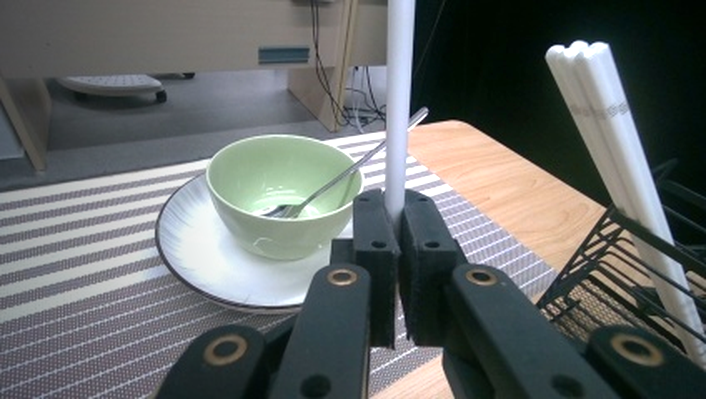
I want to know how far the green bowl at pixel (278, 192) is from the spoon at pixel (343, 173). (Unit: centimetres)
roughly 7.0 cm
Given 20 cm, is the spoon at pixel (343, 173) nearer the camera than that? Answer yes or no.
no
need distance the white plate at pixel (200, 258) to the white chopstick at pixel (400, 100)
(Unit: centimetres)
roughly 24.3 cm
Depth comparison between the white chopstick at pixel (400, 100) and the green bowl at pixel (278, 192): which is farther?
the green bowl
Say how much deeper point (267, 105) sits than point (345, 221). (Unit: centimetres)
roughly 160.3 cm
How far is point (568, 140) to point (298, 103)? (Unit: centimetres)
roughly 134.2 cm
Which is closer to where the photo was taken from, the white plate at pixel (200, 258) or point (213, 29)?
the white plate at pixel (200, 258)
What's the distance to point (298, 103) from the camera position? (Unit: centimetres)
roughly 194.7 cm
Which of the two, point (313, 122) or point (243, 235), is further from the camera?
point (313, 122)
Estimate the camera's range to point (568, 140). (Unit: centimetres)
roughly 102.1 cm
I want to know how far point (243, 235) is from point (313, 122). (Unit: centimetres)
roughly 161.2 cm
